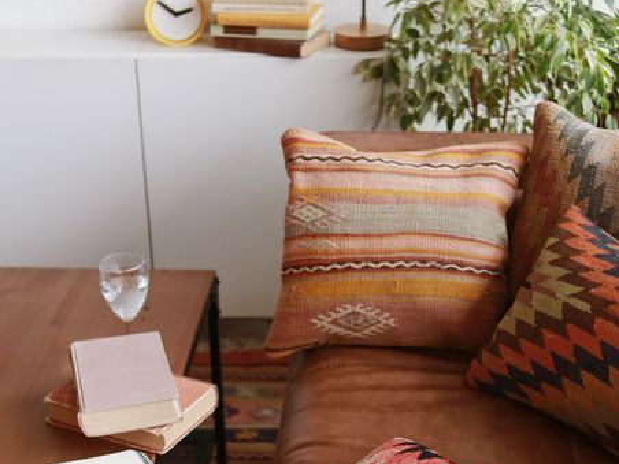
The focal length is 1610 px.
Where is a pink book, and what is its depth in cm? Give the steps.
Pixel: (123, 383)
Endpoints: (70, 360), (181, 411)
Span in the image = √((181 − 70)² + (411 − 360)²) = 122 px
True span ≈ 17.9 cm
Distance from the camera = focal length × true span ÷ span in the image = 1610 × 17.9 ÷ 122 = 236.2 cm
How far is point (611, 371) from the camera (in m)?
2.327
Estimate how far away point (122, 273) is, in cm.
256.2
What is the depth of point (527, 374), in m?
2.433
